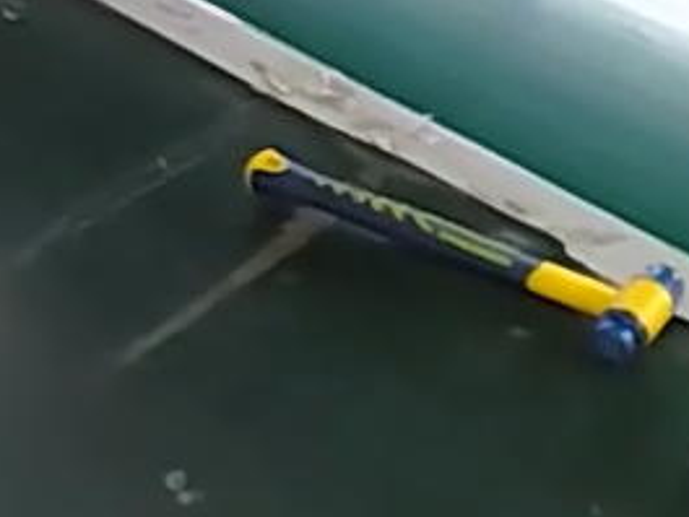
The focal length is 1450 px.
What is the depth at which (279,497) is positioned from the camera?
64.0 cm

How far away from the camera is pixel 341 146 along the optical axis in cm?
81.9

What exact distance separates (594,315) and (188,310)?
0.671 feet

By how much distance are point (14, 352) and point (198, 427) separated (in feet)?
0.384

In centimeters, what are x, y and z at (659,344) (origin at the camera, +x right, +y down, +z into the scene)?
(14.8, 4.0, 67.1)

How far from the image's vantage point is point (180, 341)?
0.718 metres

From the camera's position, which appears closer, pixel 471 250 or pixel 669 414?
pixel 669 414

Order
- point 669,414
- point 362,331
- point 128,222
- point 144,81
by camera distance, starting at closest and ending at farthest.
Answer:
point 669,414, point 362,331, point 128,222, point 144,81

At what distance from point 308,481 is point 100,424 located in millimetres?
109

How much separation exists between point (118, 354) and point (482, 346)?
0.587ft

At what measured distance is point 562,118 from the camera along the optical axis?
1659 mm

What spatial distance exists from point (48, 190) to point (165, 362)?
0.179 m

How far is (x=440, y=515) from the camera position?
618 millimetres

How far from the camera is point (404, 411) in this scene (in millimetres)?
666

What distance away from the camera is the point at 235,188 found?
79.9 centimetres

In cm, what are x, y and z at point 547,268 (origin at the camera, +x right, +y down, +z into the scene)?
(9.9, 0.5, 70.2)

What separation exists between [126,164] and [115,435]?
20.6 centimetres

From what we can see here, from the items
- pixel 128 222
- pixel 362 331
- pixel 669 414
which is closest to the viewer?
pixel 669 414

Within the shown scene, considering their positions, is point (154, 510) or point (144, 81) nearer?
point (154, 510)

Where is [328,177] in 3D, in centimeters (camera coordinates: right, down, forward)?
(-0.8, -4.3, 77.6)

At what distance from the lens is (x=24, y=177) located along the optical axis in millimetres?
854

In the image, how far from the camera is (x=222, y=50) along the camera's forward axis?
918 millimetres
